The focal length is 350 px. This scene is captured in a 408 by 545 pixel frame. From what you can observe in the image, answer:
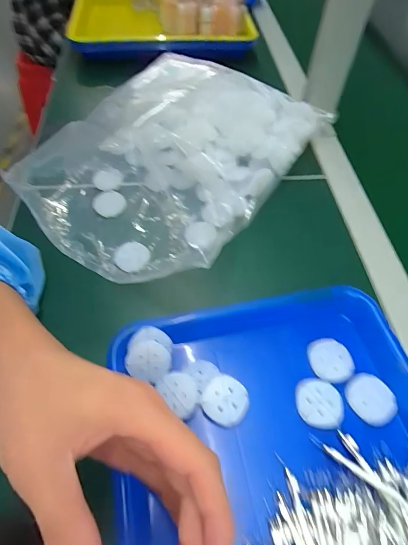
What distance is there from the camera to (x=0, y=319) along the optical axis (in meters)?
0.244

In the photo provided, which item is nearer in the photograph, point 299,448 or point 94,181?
point 299,448

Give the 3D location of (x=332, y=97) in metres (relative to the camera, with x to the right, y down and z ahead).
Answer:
(0.221, -0.300, 0.605)

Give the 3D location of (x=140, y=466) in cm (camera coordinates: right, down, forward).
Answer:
(-3.9, 11.9, 21.9)

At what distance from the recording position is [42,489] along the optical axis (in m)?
0.169

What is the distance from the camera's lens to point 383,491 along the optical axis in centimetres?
24.6

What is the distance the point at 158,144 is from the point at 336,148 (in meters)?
0.275

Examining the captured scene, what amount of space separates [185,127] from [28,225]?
8.94 inches

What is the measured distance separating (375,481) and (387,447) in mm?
38

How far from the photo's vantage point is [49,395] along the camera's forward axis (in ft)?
0.610

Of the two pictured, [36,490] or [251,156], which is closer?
[36,490]

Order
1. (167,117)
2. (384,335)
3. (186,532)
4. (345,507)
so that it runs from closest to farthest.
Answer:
1. (186,532)
2. (345,507)
3. (384,335)
4. (167,117)

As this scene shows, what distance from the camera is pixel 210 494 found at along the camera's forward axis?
157 millimetres

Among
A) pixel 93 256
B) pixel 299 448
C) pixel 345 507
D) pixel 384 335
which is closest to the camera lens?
pixel 345 507

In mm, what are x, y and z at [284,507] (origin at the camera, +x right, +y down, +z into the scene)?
(57, 165, 253)

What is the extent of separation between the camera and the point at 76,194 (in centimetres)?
45.0

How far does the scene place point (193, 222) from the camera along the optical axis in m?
0.422

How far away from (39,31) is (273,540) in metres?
1.392

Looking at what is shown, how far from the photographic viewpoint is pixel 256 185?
42.5cm

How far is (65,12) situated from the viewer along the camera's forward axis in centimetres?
103.1

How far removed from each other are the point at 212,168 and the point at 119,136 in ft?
0.462

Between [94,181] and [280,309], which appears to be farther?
[94,181]

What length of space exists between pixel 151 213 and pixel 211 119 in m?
0.144
